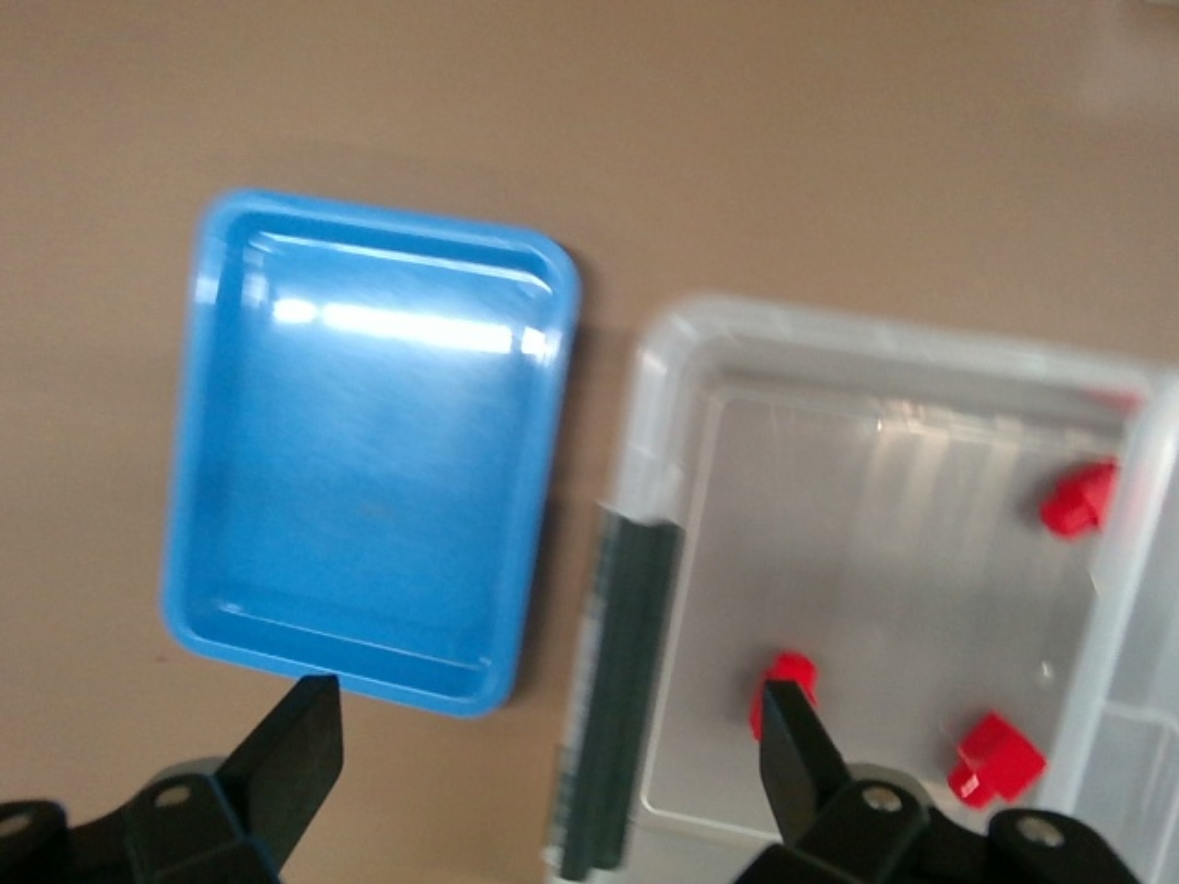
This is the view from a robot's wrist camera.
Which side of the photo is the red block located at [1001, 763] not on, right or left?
left
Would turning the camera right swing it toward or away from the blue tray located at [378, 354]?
away from
